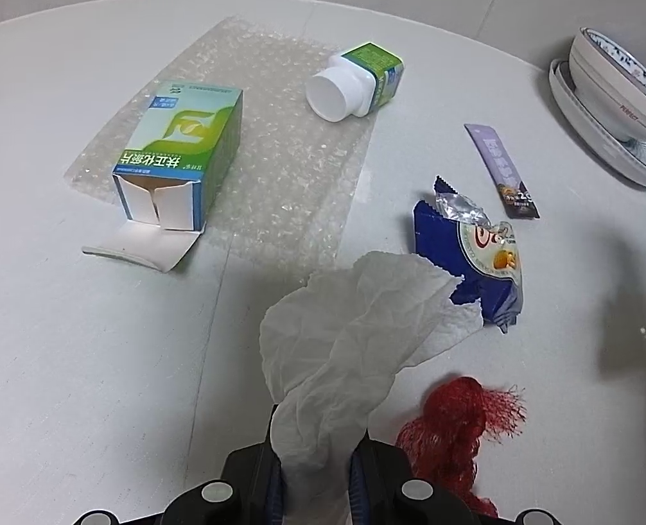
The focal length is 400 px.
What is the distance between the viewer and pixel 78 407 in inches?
6.31

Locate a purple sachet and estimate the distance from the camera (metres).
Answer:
(501, 170), 0.278 metres

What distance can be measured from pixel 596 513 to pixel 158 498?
25.9 centimetres

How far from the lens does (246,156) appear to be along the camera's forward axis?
247 millimetres

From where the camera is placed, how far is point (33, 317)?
0.178 meters

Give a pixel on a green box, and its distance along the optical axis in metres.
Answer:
(177,154), 0.177 metres

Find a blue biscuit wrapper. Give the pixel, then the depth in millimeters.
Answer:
[479,263], 196 millimeters

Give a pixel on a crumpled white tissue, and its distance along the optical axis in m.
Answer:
(350, 327), 0.108 m

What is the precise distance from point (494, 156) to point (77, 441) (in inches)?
13.20

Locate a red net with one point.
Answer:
(453,423)

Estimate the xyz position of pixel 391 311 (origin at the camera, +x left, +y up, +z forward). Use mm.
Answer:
(-19, -13, 108)

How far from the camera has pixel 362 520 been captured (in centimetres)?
6.6

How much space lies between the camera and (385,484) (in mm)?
75

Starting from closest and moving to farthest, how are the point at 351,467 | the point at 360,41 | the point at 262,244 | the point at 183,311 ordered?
the point at 351,467
the point at 183,311
the point at 262,244
the point at 360,41

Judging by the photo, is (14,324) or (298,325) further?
(14,324)

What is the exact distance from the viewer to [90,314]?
0.185m

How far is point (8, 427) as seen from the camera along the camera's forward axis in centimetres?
14.6

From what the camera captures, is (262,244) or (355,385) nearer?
(355,385)

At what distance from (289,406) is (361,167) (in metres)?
0.196

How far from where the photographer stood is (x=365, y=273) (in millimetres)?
116

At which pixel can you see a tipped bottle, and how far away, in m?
(357, 80), 0.245 m

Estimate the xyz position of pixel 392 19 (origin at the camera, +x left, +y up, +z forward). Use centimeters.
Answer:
(-8.0, 28.6, 39.2)

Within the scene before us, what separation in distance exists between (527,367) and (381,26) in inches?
14.47
